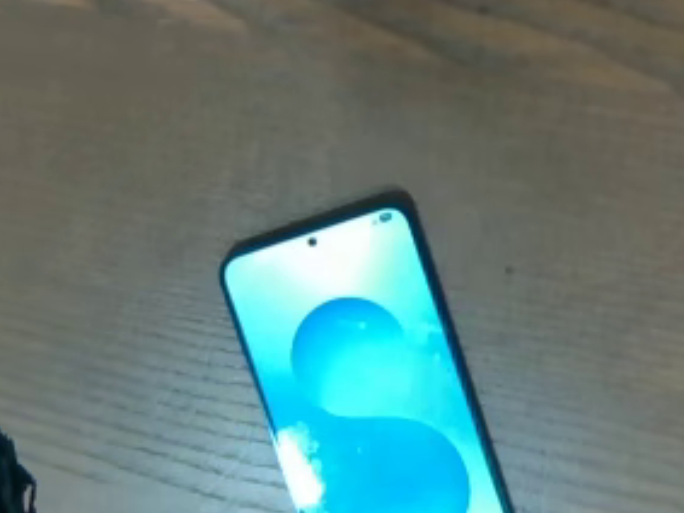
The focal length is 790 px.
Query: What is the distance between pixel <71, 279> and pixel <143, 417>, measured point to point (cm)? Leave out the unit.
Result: 6.0
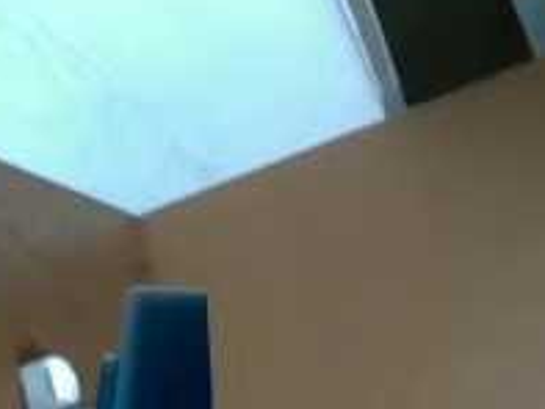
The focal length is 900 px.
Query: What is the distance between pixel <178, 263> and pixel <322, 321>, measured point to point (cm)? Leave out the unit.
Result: 21.1
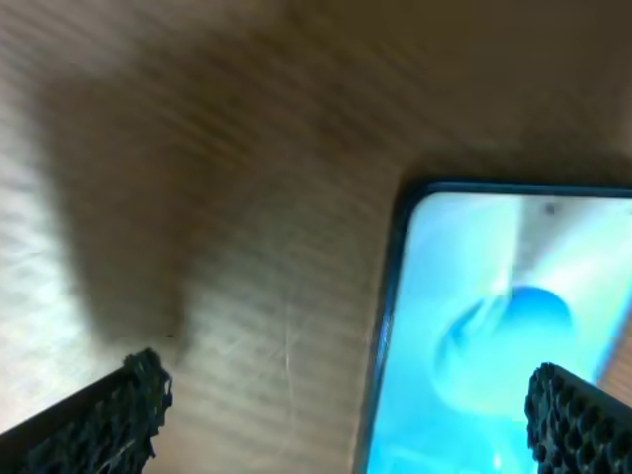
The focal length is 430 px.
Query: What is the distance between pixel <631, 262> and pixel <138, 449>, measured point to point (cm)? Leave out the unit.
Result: 12.8
